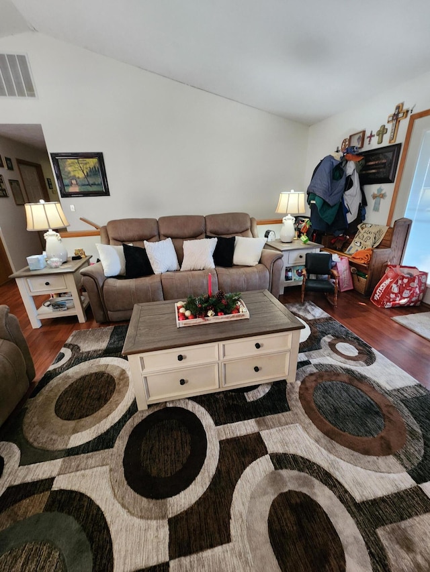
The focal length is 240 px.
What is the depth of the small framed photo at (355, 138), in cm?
314.3
